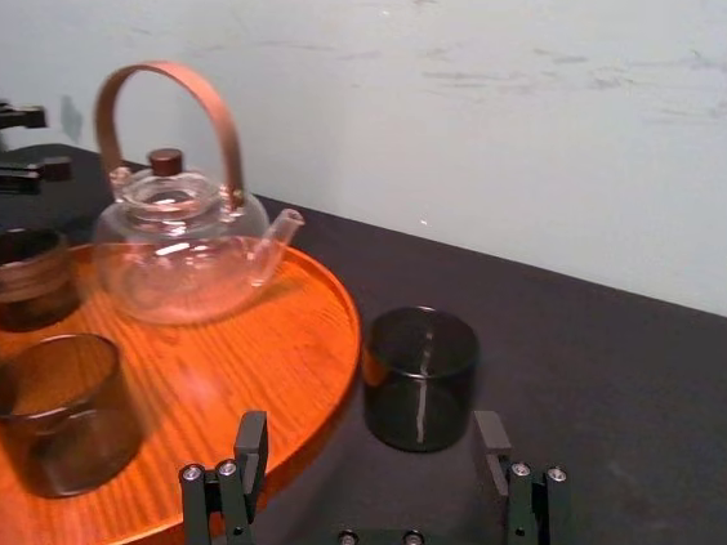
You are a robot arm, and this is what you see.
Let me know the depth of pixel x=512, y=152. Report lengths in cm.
45.6 cm
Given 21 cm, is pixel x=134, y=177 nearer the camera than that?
no
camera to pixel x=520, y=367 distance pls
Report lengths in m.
0.354 m
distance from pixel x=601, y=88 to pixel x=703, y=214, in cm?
12.7 cm
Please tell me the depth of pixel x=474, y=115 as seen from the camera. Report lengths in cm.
46.0 cm
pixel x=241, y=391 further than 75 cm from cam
no
